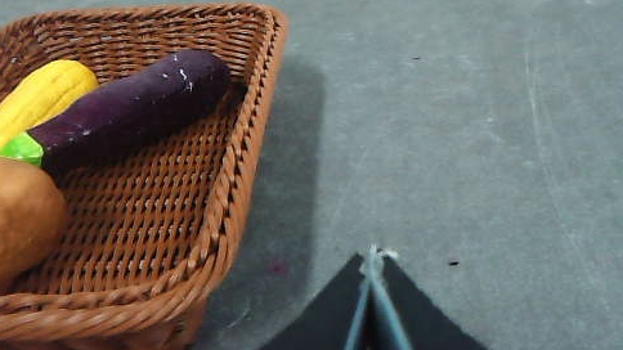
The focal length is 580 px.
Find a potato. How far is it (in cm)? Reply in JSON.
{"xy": [0, 221], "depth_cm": 23.7}
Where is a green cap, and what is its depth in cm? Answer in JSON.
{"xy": [22, 149], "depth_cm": 28.0}
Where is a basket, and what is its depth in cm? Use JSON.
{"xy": [232, 200], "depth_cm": 24.0}
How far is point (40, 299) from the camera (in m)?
0.19
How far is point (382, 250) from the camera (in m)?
0.30
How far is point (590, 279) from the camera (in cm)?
28.2
